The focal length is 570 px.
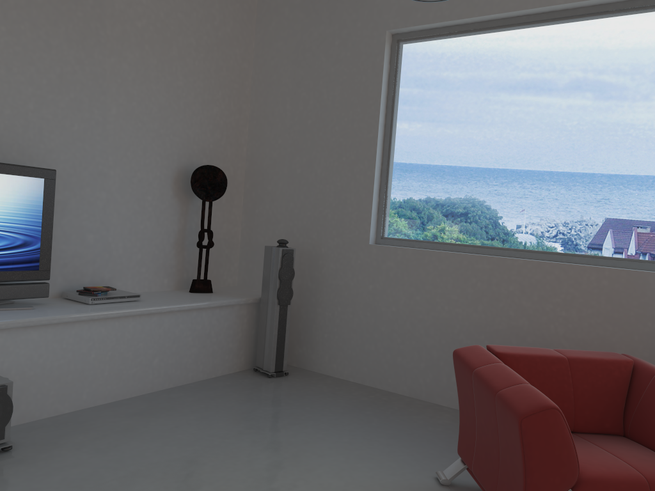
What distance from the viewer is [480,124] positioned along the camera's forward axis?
442cm

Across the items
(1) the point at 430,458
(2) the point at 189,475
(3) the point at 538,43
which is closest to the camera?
(2) the point at 189,475

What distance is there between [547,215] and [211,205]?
2775mm

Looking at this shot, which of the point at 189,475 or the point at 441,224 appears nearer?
the point at 189,475

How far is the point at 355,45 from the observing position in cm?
493

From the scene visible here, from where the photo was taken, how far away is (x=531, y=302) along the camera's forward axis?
13.3ft

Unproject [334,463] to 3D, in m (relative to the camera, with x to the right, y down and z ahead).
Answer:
(0.04, 1.23, 3.20)

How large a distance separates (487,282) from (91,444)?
9.39ft

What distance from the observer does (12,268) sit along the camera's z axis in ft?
12.0

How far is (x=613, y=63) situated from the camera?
153 inches

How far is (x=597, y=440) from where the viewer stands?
283 centimetres

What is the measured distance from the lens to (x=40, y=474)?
2811 millimetres

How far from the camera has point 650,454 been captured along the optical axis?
2.66 meters

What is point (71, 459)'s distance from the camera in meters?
2.99

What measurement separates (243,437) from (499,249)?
2308mm

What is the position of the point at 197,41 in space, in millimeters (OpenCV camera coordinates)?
(-1149, -1807, 5032)

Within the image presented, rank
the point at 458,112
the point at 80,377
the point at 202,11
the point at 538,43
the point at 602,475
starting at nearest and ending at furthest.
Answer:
1. the point at 602,475
2. the point at 80,377
3. the point at 538,43
4. the point at 458,112
5. the point at 202,11

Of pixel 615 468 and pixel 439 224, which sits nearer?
pixel 615 468

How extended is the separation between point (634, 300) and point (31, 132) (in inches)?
165

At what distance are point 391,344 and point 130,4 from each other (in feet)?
11.3

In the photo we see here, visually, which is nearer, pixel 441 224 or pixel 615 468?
pixel 615 468

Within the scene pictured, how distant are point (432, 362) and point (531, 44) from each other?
2.53 m

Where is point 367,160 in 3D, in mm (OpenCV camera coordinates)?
(342, -725, 4852)
